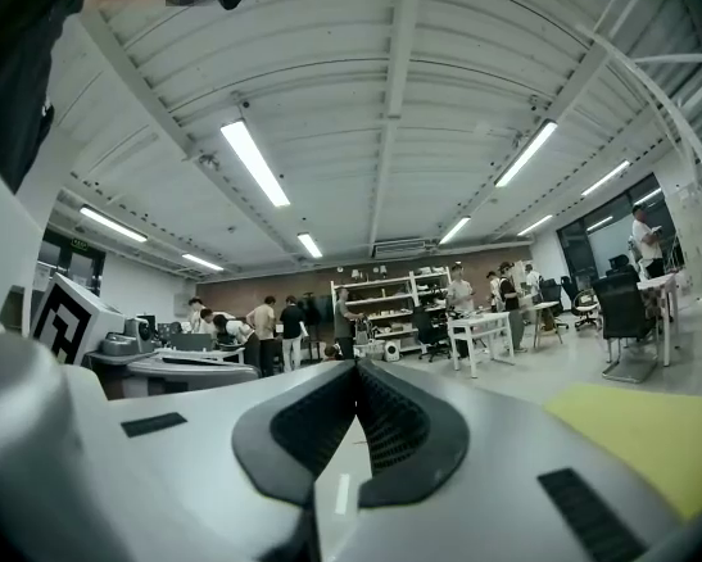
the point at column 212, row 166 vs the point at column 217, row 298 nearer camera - The point at column 212, row 166
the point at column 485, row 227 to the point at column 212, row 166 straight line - 5.68 m
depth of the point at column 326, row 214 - 3.23 m
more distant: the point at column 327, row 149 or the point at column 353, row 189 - The point at column 353, row 189
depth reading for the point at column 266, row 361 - 3.15 m
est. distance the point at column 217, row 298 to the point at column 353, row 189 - 4.46 m
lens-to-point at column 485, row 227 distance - 4.35 m
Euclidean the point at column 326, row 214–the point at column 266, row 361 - 2.76 m
